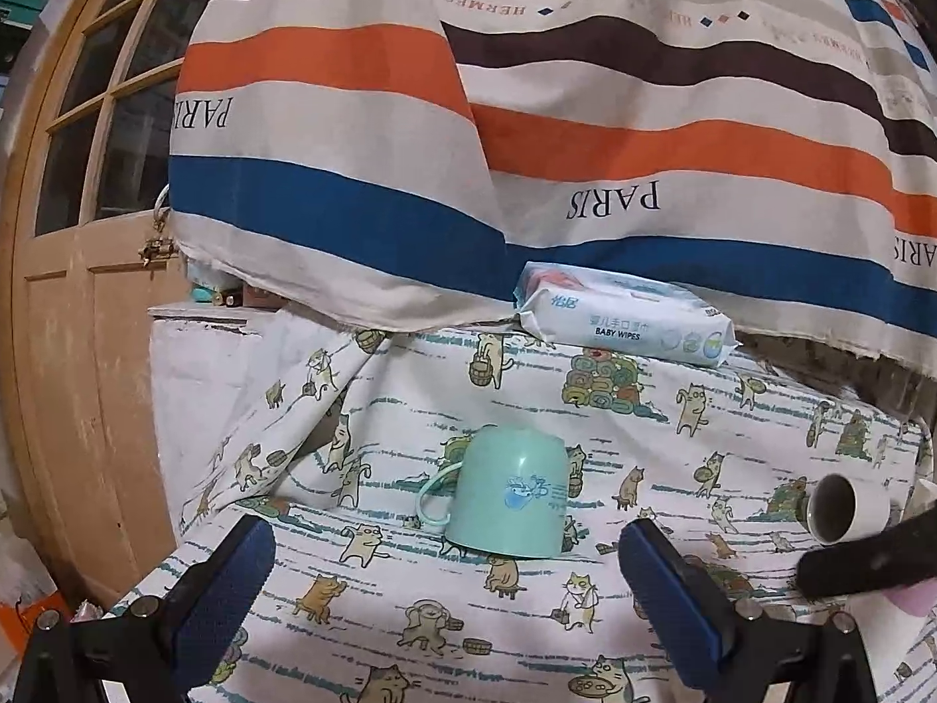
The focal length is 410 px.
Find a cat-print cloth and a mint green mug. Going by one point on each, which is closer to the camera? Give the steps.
Cat-print cloth: at (407, 675), depth ≈ 17.5 cm
Mint green mug: at (510, 498), depth ≈ 26.9 cm
Comparison: 17.5 < 26.9
Answer: cat-print cloth
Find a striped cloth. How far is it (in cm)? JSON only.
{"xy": [392, 133], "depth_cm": 25.8}
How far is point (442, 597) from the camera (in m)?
0.24
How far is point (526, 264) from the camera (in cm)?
39.5
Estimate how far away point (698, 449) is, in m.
0.34
